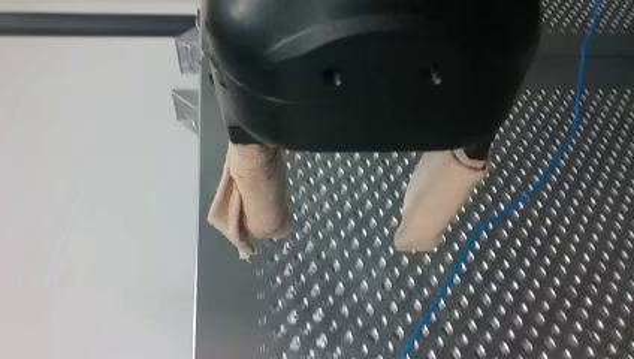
The surface at (180, 189) appears at a camera distance of four hundred forty-one millimetres.
In camera coordinates, the surface at (567, 69) has a depth of five hundred ninety-five millimetres.
The nearer to the camera, of the surface at (616, 75) and the surface at (477, 202), is the surface at (477, 202).
The distance from the camera to the surface at (576, 74) is five hundred ninety-one millimetres.
The range offset of the surface at (160, 89) beyond the surface at (229, 292) is one hundred seventy-two millimetres.
The 3D distance between the surface at (229, 292) and the surface at (567, 69) comes to five hundred seventeen millimetres.
The distance separating the surface at (616, 75) and the surface at (180, 189) is roughly five hundred sixty-nine millimetres.
